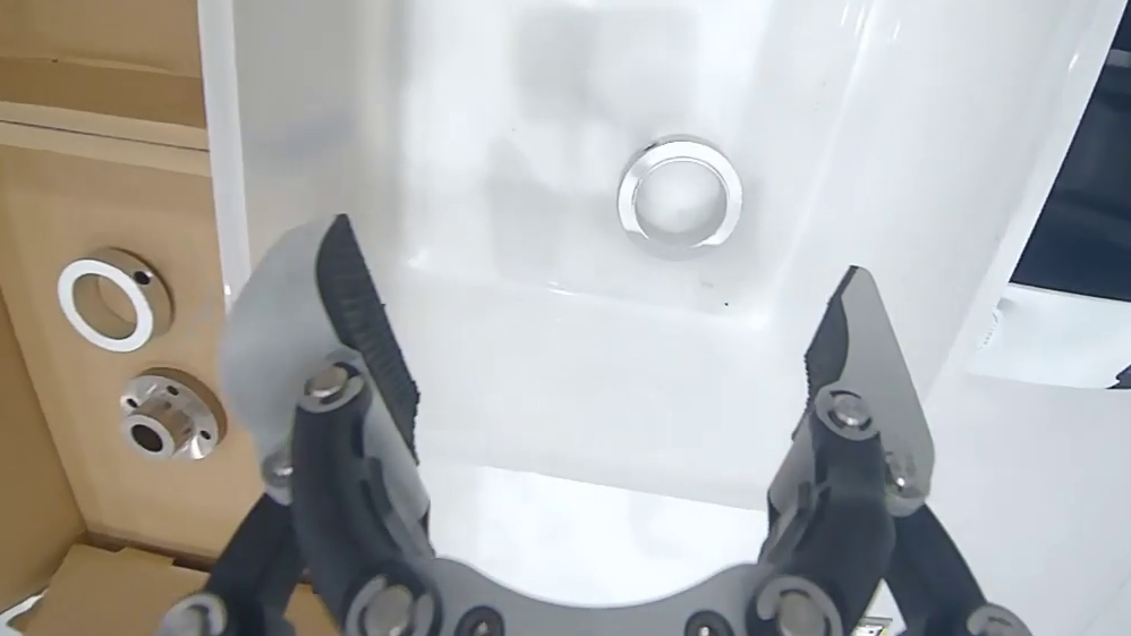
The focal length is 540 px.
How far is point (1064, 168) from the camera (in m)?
0.580
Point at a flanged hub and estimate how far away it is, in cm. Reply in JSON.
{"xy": [164, 420], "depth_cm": 26.8}
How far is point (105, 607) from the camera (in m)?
0.306
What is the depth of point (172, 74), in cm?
21.8
